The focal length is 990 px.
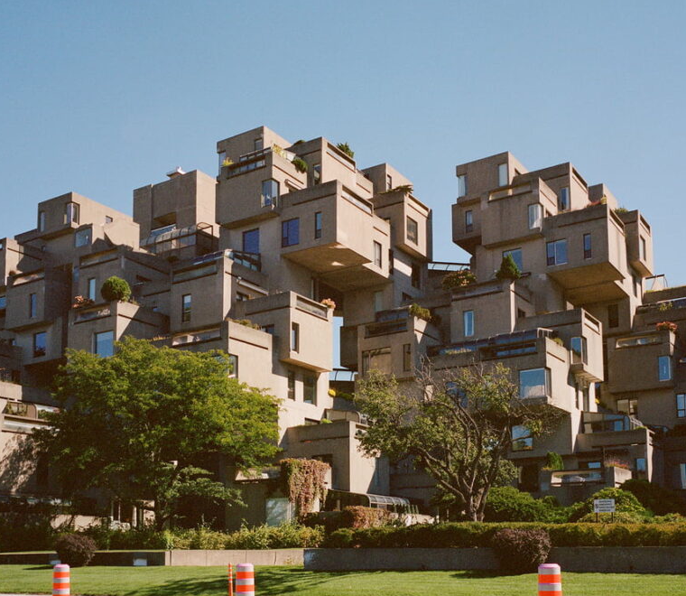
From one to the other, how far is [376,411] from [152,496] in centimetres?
1628

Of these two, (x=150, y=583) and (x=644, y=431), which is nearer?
(x=150, y=583)

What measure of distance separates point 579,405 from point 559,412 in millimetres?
4528

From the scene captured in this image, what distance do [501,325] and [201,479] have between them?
22175mm

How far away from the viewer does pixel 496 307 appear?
195ft

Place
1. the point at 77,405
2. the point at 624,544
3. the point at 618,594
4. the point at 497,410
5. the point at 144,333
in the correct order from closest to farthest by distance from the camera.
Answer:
the point at 618,594
the point at 624,544
the point at 497,410
the point at 77,405
the point at 144,333

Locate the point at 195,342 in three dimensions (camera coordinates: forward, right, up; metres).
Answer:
(52.83, -7.91, -2.39)

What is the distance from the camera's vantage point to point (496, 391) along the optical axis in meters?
33.3

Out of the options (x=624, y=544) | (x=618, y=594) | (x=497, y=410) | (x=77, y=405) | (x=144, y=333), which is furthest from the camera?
(x=144, y=333)

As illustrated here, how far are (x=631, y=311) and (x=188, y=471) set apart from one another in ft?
117

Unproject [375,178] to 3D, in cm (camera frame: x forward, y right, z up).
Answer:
(7710, 254, 926)

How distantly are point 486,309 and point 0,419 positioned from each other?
94.1 ft

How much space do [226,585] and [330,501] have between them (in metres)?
22.6

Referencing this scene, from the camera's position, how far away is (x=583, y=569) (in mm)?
25489

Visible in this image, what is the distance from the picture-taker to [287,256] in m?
62.2

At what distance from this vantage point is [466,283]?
67834 mm

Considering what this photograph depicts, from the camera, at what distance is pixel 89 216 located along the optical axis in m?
73.9

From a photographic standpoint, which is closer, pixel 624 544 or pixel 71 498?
pixel 624 544

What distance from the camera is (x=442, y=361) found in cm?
5548

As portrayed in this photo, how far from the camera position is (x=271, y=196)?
6383cm

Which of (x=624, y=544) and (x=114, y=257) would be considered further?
(x=114, y=257)

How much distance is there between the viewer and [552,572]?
11558 millimetres

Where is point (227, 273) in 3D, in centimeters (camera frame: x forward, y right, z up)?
(5718, -666, 144)
